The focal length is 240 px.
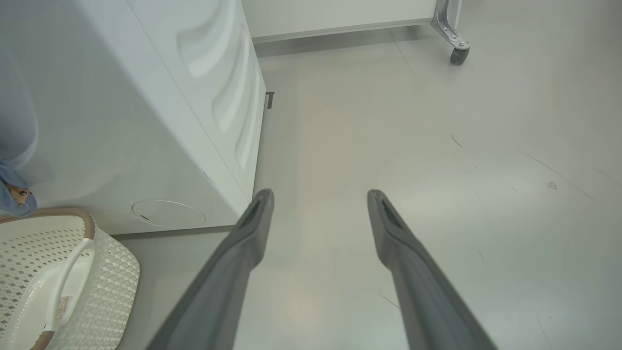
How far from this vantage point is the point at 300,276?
406 millimetres

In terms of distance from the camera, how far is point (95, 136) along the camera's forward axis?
0.250 m

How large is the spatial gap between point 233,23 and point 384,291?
0.573 meters

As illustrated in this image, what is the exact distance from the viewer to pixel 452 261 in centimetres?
38.7

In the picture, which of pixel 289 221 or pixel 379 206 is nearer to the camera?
pixel 379 206

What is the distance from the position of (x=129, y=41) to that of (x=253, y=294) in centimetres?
36.3

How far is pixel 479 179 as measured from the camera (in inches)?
18.65

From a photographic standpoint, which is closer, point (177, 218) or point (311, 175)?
point (177, 218)

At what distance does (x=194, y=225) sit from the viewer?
1.428 ft

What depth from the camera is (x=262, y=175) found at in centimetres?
55.7

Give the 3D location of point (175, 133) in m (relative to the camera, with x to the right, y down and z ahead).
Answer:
(-0.140, -0.065, 0.258)

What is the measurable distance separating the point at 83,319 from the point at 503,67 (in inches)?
43.74

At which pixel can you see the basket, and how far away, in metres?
(111, 282), 0.355 metres

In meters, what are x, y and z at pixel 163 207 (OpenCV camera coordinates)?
(-0.222, 0.021, 0.374)

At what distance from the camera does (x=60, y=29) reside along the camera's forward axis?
166 millimetres

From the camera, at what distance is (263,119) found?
2.258 feet

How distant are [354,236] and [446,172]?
0.810 feet

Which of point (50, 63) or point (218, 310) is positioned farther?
point (50, 63)
